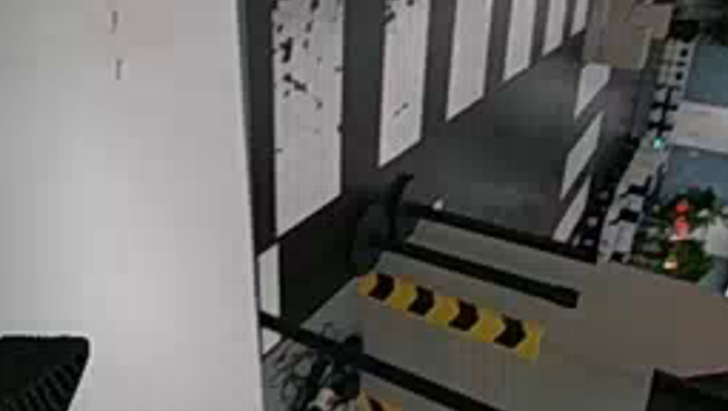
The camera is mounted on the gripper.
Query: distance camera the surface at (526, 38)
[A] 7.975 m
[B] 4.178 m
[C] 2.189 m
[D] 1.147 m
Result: B
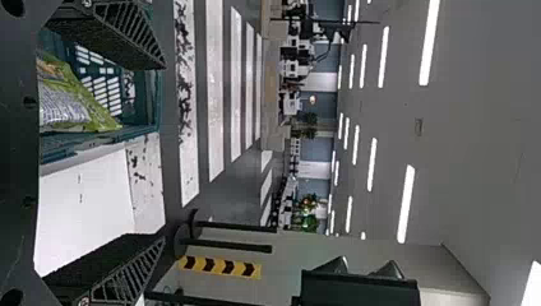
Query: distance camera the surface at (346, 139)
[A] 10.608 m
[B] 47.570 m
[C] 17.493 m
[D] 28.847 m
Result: A
